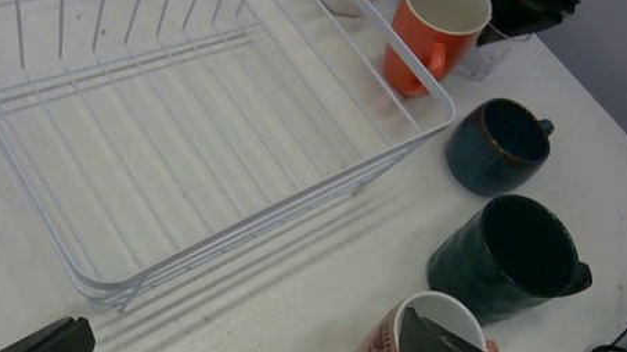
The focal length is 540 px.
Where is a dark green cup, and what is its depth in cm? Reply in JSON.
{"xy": [519, 245], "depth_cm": 45.3}
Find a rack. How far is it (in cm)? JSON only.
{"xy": [175, 100], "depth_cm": 47.8}
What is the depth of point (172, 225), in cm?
42.4
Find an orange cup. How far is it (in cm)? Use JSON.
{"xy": [443, 11], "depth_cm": 53.1}
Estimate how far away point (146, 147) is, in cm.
44.8
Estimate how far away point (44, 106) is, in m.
0.436
